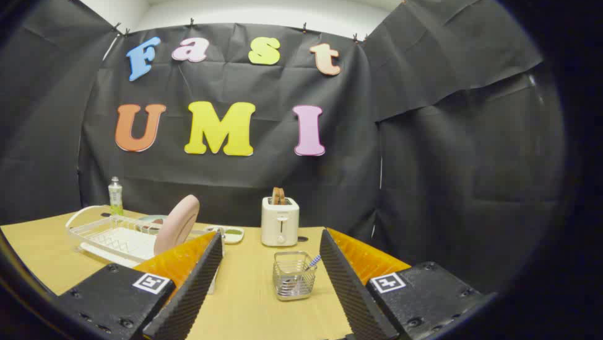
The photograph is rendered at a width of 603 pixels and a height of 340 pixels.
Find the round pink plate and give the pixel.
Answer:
[176,225]

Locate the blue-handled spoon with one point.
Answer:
(313, 263)

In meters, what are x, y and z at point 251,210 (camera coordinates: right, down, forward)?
(-0.240, 0.230, 0.934)

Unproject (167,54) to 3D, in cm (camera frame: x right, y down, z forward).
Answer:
(-76.6, -77.9, 77.6)

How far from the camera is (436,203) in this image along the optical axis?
0.690 m

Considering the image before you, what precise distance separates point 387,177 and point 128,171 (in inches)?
54.39

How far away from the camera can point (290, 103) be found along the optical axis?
3.295ft

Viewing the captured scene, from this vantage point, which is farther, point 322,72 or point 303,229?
point 322,72

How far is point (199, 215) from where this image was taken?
0.858m

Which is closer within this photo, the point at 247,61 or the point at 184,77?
the point at 184,77

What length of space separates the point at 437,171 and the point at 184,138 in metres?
1.174

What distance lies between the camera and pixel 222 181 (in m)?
0.897

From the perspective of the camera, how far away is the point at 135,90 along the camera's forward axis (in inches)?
28.72

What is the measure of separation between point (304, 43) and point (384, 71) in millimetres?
548

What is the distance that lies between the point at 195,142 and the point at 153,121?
0.282m

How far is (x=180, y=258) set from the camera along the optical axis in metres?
0.088

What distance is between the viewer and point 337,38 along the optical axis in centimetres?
108.6

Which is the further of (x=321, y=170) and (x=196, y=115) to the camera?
(x=321, y=170)

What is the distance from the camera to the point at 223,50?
884 millimetres
